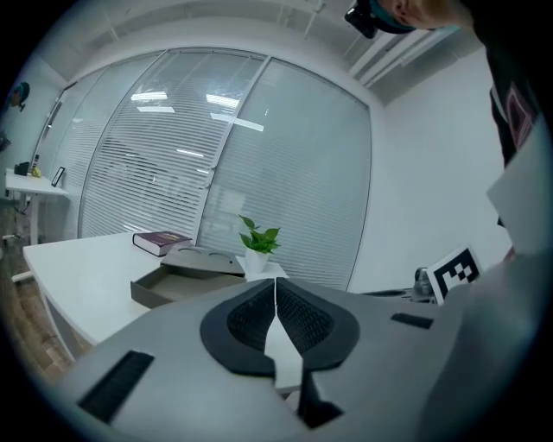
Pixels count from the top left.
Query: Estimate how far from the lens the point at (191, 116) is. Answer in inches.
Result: 23.3 inches
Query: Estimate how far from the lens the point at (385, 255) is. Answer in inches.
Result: 28.7 inches
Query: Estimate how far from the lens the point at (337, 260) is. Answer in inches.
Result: 33.3 inches
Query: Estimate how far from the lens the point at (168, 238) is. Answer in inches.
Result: 18.0 inches
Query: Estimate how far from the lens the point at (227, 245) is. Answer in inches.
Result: 26.2 inches
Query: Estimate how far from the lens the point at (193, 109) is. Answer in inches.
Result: 23.3 inches
